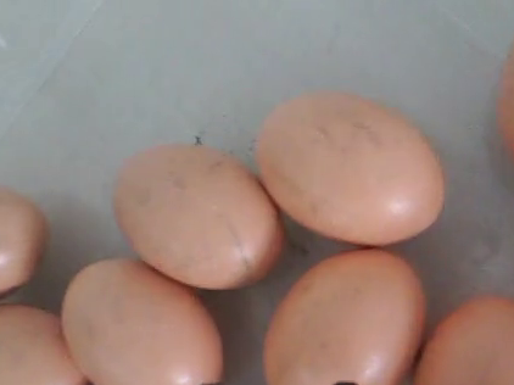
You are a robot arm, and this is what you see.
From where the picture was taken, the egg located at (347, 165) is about 16.3 cm away.
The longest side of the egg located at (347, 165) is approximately 5.8 cm.
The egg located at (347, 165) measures 4.1 cm across.
